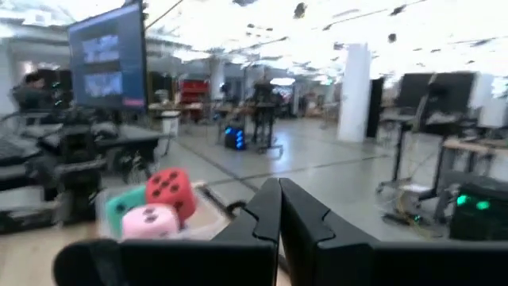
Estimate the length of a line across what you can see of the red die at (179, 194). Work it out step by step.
Real size ≈ 10.0 cm
Edge pixels: (150, 178), (195, 203)
Size in pixels = √((195 - 150)² + (203 - 178)²) = 51 px
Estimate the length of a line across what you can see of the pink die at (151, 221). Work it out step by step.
Real size ≈ 8.2 cm
Edge pixels: (122, 221), (178, 221)
Size in pixels = 178 - 122 = 56 px
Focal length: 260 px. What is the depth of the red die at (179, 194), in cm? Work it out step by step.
Depth = focal length × real size / size in pixels = 260 × 10.0 / 51 = 51.0 cm
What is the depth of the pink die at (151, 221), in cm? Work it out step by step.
Depth = focal length × real size / size in pixels = 260 × 8.2 / 56 = 38.1 cm
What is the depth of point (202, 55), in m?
5.978
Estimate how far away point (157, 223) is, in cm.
39.2
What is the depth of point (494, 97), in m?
2.273
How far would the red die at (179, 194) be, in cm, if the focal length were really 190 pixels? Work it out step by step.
Depth = focal length × real size / size in pixels = 190 × 10.0 / 51 = 37.3 cm
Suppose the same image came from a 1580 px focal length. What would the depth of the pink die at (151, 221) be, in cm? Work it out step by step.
Depth = focal length × real size / size in pixels = 1580 × 8.2 / 56 = 231.4 cm
